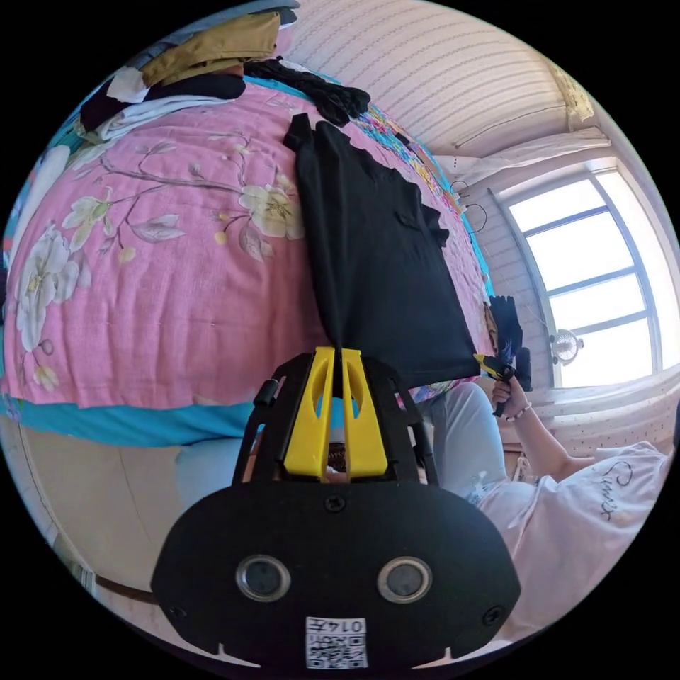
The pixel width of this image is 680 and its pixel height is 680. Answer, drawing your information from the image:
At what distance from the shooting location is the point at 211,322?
0.157 metres

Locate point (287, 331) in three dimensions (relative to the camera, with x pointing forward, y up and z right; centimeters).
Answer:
(20.7, 1.6, -5.9)

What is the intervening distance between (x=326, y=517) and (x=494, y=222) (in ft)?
8.001

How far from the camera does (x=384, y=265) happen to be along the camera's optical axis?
0.323 m

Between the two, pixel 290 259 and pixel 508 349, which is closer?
pixel 290 259

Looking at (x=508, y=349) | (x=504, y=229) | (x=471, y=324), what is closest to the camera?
(x=471, y=324)

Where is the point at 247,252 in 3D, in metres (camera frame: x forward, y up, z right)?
(0.184, 0.100, -0.101)

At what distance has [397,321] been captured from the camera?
1.021 ft

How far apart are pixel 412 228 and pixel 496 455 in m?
0.632

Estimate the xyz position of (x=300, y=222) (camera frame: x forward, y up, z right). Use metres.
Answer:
(0.231, 0.165, -0.055)

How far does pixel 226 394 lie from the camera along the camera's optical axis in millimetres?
163

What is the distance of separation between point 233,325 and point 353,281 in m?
0.173

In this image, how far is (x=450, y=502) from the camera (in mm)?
44

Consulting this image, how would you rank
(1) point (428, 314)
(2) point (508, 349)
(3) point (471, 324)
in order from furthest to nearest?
(2) point (508, 349)
(3) point (471, 324)
(1) point (428, 314)

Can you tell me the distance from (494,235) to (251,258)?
227.8cm

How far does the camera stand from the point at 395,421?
76mm

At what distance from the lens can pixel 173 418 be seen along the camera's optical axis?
14.1 cm

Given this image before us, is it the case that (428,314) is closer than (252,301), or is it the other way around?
(252,301)

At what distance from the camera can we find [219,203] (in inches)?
6.45

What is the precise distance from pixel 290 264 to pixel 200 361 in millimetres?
143

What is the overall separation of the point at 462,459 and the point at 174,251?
67.9cm

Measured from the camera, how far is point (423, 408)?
645 mm

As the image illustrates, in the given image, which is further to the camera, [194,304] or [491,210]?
[491,210]
